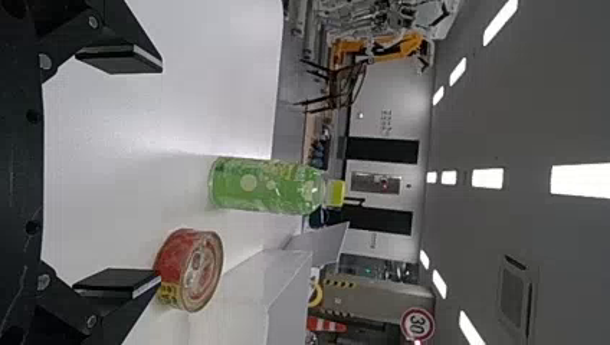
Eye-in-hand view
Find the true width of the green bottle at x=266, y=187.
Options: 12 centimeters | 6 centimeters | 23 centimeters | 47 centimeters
6 centimeters
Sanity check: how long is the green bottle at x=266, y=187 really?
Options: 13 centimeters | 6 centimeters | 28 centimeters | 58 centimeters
13 centimeters
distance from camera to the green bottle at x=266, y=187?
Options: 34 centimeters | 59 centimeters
34 centimeters
